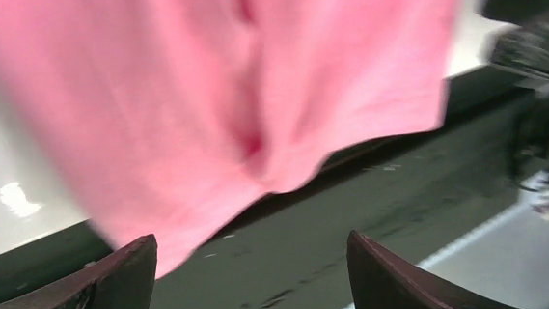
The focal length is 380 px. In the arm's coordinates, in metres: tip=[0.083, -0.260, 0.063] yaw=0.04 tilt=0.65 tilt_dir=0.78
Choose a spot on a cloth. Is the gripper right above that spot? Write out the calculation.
Cloth: pixel (185, 92)
Where the gripper would land: (201, 196)
Error right in the picture: about -0.003 m
Error up in the picture: about 0.051 m
Picture right, in the arm's axes = (cos(yaw), sin(yaw)) = (cos(0.04), sin(0.04)) = (0.999, 0.040)
Picture up, in the arm's axes = (-sin(yaw), cos(yaw)) = (-0.040, 0.999)
Move = error right * picture right + error up * picture up = -0.003 * (0.999, 0.040) + 0.051 * (-0.040, 0.999) = (-0.005, 0.051) m
Target = tip + move = (0.083, -0.260) + (-0.005, 0.051) = (0.078, -0.209) m
Distance to move = sqrt((-0.005)^2 + 0.051^2) = 0.051 m
Lined up (within 0.02 m)? 0.051 >= 0.02, so no
